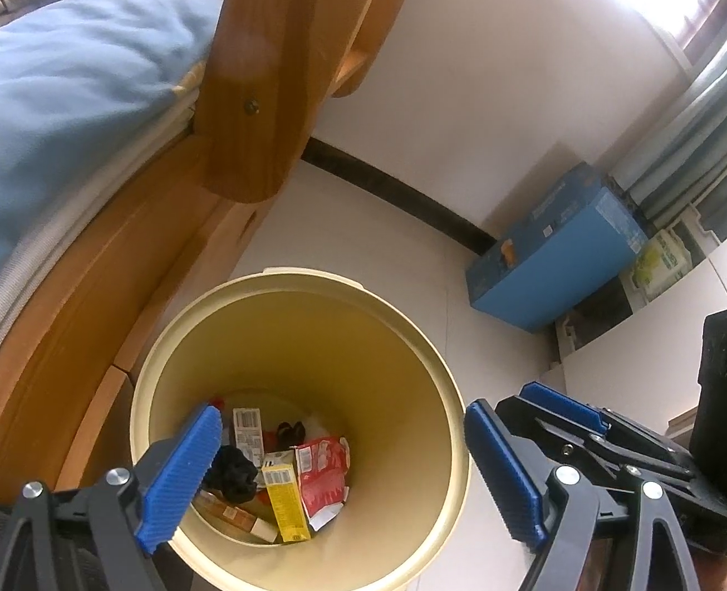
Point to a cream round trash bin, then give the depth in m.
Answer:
(397, 343), 0.338 m

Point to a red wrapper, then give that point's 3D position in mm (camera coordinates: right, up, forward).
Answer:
(322, 477), at (-50, -230, 389)

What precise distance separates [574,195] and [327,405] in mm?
659

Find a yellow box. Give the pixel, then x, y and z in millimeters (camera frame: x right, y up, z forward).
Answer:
[288, 504], at (-89, -255, 354)

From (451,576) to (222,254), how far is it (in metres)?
0.67

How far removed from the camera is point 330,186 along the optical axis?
2.869ft

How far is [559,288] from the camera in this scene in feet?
2.57

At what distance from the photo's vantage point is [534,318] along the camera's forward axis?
2.908 ft

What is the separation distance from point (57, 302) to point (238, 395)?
0.35 meters

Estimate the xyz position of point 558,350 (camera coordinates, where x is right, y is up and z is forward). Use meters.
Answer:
(0.638, -0.170, 0.976)

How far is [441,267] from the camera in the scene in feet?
2.95

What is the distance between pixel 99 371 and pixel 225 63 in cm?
25.1

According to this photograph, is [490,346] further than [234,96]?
Yes

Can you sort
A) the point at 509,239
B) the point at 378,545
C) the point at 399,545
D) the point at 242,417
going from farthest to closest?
the point at 509,239, the point at 242,417, the point at 378,545, the point at 399,545

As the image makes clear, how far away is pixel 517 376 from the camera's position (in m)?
0.82

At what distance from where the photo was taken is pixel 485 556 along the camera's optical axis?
50.2 centimetres

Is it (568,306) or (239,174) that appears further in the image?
(568,306)

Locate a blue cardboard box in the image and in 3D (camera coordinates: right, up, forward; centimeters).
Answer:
[558, 265], at (46.8, 7.7, 72.4)

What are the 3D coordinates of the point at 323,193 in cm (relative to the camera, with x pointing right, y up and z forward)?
(-9.9, 26.2, 84.2)

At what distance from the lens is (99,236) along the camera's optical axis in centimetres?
16.2

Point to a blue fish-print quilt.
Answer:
(7, 126)

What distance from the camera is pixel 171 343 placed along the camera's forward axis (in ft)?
0.73
